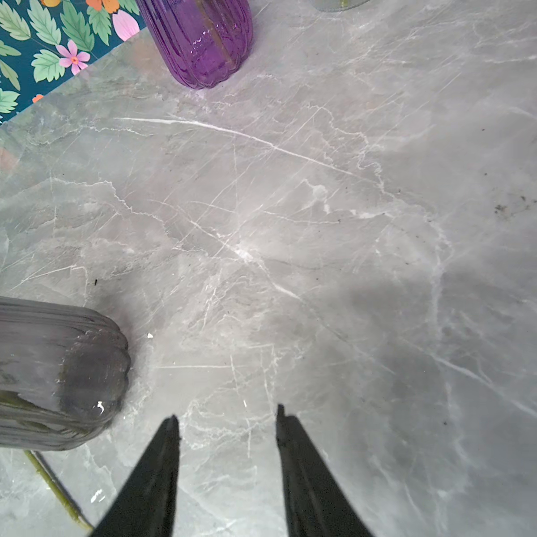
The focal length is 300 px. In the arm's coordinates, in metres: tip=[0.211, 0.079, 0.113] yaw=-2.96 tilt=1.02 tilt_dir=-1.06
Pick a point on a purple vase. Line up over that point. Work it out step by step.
Purple vase: at (199, 30)
Where the gripper would land: (309, 427)
Offset right in the image ~ -0.053 m
Offset up in the image ~ 0.334 m
Image right, in the arm's axes = (cos(yaw), sin(yaw)) = (cos(-2.96), sin(-2.96)) = (-0.984, -0.181)
Image up, in the arm's axes = (-sin(yaw), cos(yaw)) = (0.181, -0.984)
Move = offset right * image right + offset up * image up = -0.053 * (-0.984, -0.181) + 0.334 * (0.181, -0.984) = (0.113, -0.319) m
New position = tip + move = (0.211, 0.079) + (0.113, -0.319) = (0.324, -0.240) m
Distance to move = sqrt(0.113**2 + (-0.319)**2) = 0.338 m
Lined up to begin with (within 0.02 m)? 0.338 >= 0.02, so no
